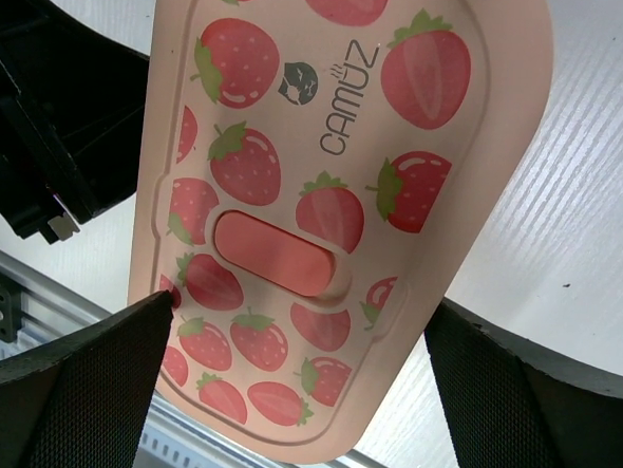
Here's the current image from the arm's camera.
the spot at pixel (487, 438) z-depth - 4 in.
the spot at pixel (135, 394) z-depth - 5 in.
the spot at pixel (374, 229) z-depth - 4 in.
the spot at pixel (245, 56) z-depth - 4 in.
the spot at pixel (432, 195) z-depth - 4 in.
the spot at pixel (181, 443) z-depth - 14 in.
